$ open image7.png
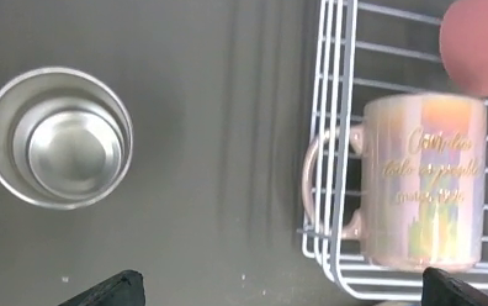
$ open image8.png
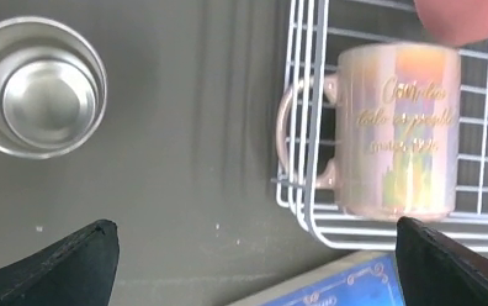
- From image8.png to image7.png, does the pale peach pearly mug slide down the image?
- Yes
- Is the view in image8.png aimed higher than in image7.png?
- No
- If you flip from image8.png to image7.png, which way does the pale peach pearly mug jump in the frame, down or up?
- Down
